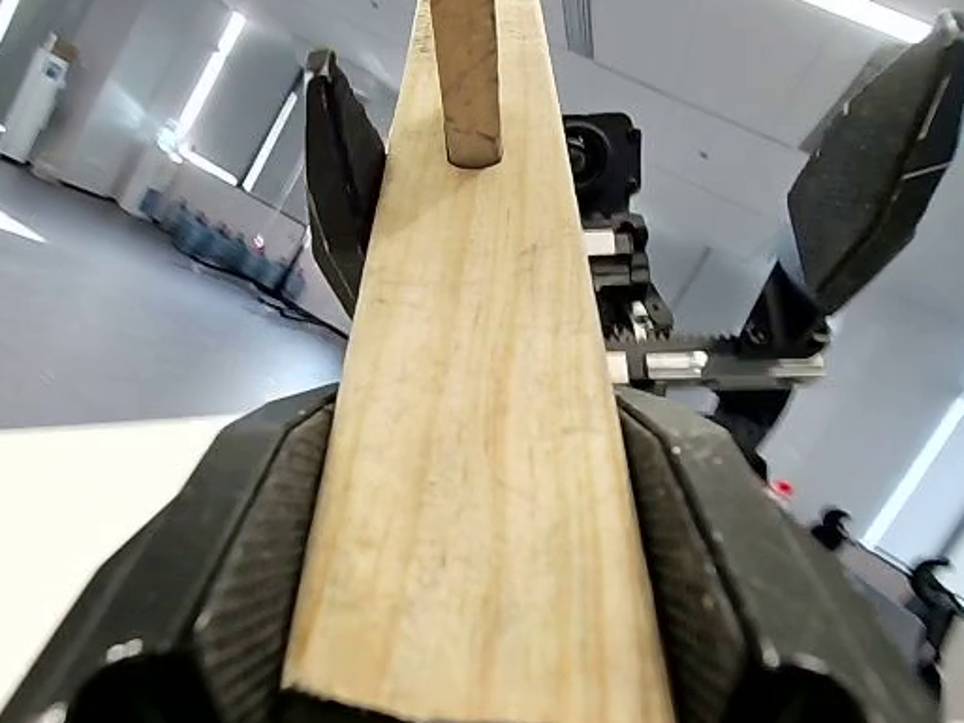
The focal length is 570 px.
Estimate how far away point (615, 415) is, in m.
0.080
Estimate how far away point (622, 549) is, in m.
0.068
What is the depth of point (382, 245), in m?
0.102
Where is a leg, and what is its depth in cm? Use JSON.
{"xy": [482, 419], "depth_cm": 7.9}
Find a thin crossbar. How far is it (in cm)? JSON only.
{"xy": [459, 23], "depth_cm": 10.0}
